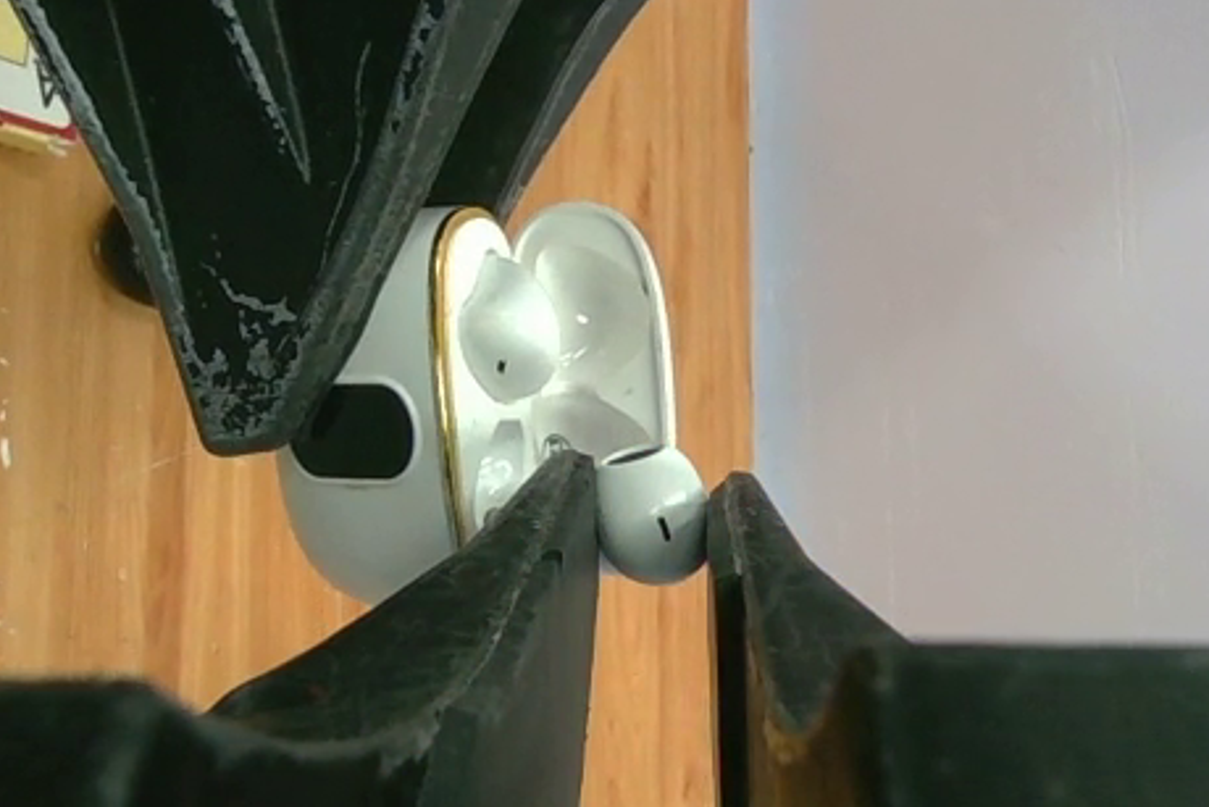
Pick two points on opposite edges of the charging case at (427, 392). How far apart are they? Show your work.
True size ≈ 5.6 cm
Edges: (280, 471), (656, 271)
Size in the image = √((656 - 280)² + (471 - 271)²) = 426 px
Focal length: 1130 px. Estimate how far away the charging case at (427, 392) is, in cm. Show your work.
Distance from the camera = focal length × true size / size in the image = 1130 × 5.6 / 426 = 14.9 cm
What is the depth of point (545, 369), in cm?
14.6
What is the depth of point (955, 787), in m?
0.032
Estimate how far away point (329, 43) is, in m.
0.126
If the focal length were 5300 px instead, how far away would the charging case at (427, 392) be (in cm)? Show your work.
Distance from the camera = focal length × true size / size in the image = 5300 × 5.6 / 426 = 69.7 cm
